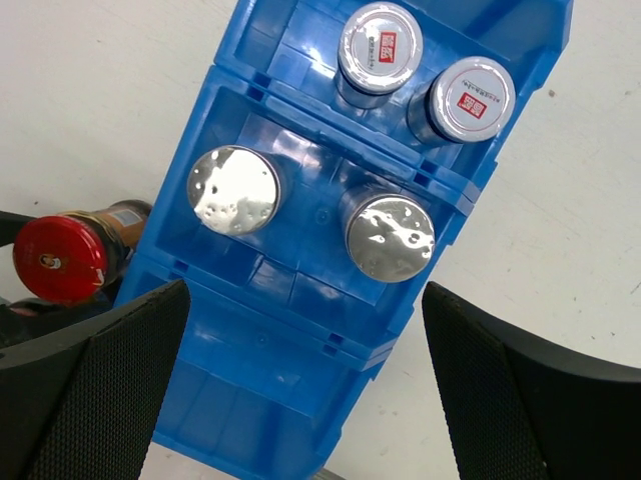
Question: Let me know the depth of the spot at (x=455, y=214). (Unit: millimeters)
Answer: 346 mm.

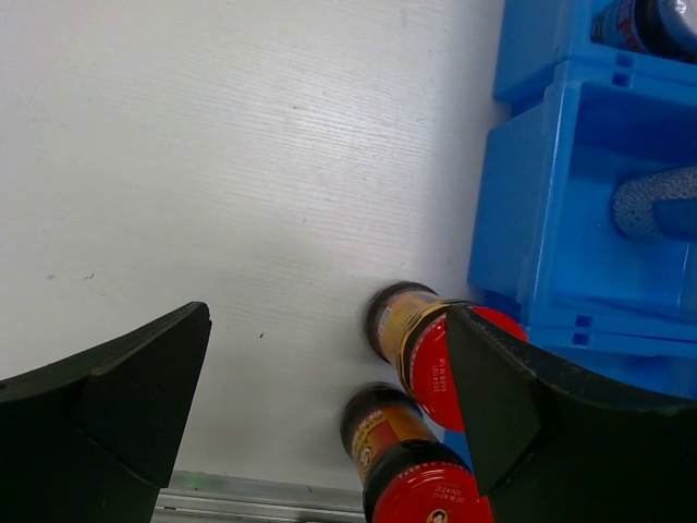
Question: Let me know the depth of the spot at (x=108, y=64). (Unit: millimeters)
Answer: 303 mm.

